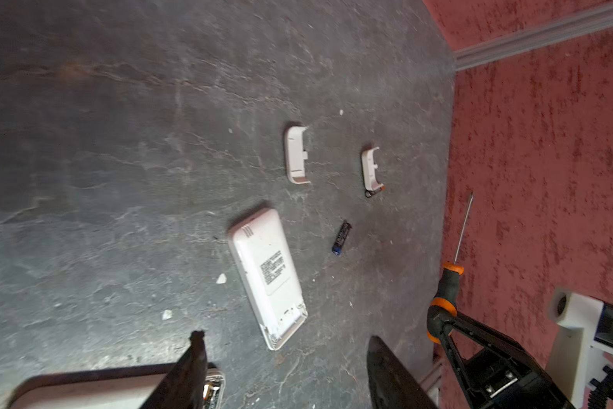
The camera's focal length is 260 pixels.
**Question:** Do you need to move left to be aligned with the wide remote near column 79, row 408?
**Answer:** yes

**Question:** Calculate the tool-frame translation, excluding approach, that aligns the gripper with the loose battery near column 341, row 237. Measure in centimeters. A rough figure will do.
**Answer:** It's 7 cm to the right and 10 cm down in the gripper's frame.

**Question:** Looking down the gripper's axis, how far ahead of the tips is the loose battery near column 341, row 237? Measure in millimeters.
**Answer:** 226 mm from the fingertips.

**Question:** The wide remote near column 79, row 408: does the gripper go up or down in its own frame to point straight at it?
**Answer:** For pointing at the wide remote near column 79, row 408, the required vertical shift in the gripper's frame is down.

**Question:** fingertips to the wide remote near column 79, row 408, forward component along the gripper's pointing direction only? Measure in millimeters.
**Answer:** Around 27 mm to go.

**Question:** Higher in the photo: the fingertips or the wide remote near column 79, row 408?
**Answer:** The fingertips are higher in the photo.

